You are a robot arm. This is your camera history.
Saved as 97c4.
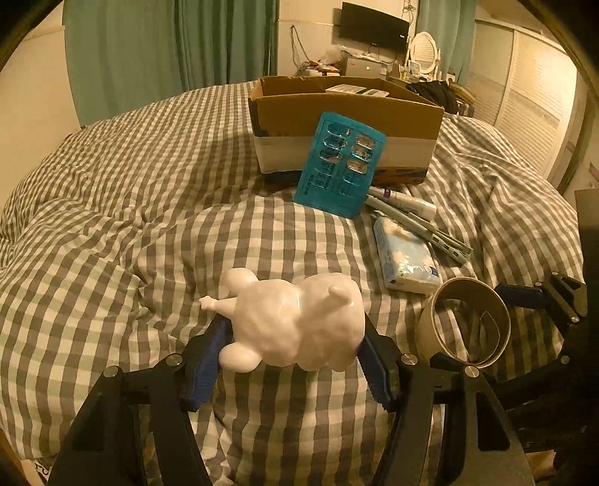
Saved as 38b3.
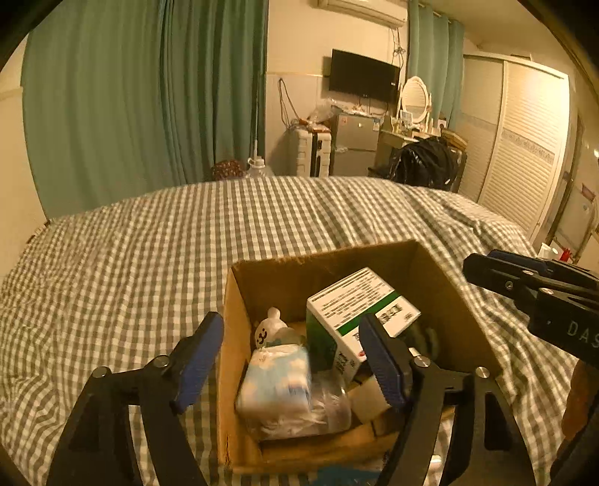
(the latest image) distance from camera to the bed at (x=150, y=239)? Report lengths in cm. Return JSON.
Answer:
{"answer_cm": 38.3}
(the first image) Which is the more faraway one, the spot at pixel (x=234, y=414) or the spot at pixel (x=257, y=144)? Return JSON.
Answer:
{"answer": "spot at pixel (x=257, y=144)"}
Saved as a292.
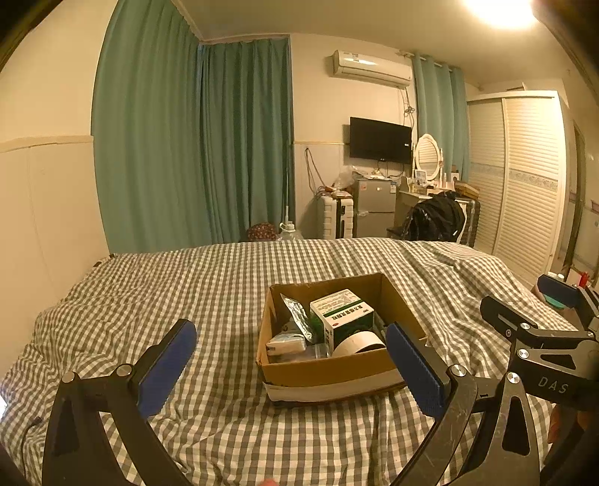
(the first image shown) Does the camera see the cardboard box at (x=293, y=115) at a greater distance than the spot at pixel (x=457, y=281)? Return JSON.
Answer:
{"answer": true}
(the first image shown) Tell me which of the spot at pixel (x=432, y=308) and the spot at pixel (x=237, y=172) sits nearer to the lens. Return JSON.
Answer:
{"answer": "spot at pixel (x=432, y=308)"}
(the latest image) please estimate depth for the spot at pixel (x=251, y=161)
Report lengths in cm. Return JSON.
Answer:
{"answer_cm": 222.8}
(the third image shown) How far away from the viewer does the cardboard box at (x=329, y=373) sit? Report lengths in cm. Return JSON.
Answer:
{"answer_cm": 24.8}
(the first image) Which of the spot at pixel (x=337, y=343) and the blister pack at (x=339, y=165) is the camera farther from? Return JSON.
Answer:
{"answer": "blister pack at (x=339, y=165)"}
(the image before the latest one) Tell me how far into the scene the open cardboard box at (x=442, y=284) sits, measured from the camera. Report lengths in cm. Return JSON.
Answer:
{"answer_cm": 20.2}
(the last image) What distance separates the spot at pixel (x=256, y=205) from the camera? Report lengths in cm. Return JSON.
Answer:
{"answer_cm": 241.0}
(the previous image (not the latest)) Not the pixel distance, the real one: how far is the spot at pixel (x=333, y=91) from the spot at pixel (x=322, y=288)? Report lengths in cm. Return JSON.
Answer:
{"answer_cm": 213.8}
